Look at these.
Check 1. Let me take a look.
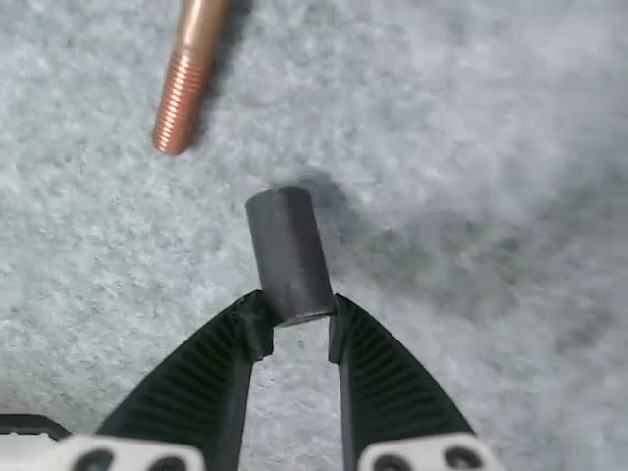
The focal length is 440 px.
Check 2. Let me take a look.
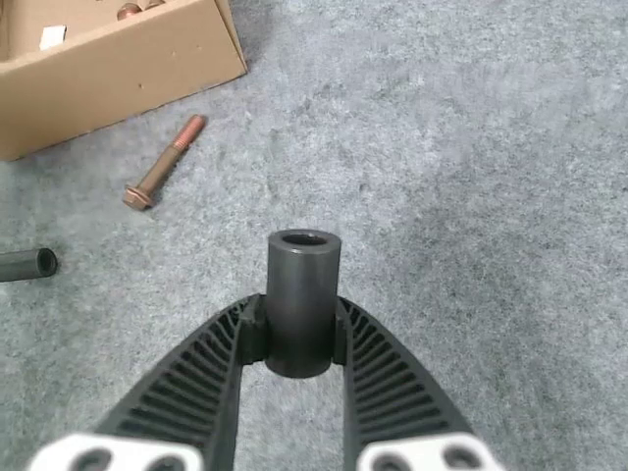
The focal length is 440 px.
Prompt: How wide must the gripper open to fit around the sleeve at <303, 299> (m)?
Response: 0.020 m

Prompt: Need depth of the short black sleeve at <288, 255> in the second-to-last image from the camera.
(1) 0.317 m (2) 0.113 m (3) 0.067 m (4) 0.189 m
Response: 2

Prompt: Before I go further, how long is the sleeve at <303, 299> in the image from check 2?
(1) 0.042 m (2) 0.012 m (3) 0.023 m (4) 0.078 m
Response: 1

